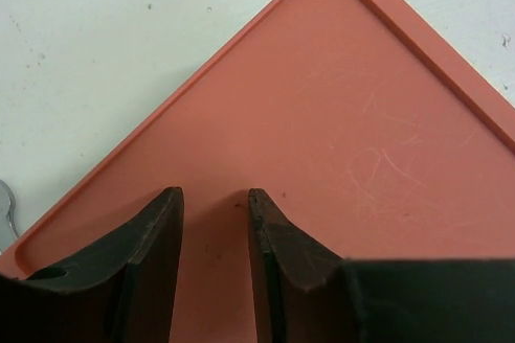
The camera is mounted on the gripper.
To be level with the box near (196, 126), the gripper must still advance 0.021 meters.
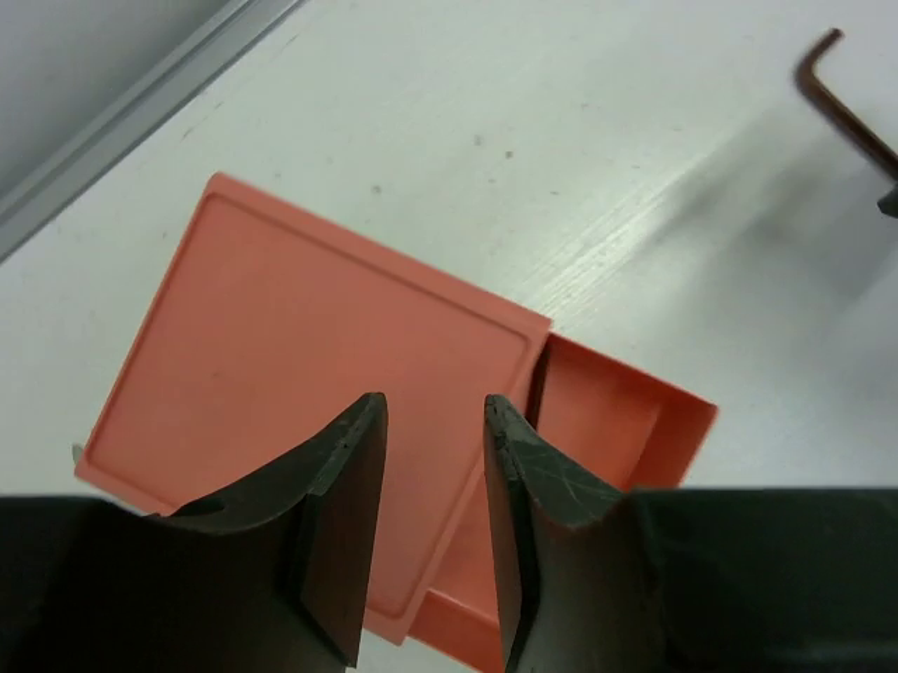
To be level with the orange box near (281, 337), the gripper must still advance 0.103 meters.
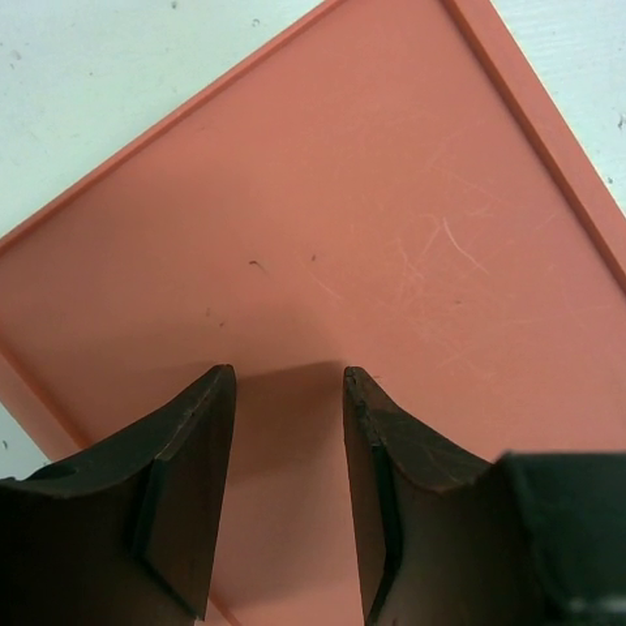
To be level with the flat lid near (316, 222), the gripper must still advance 0.033 meters.
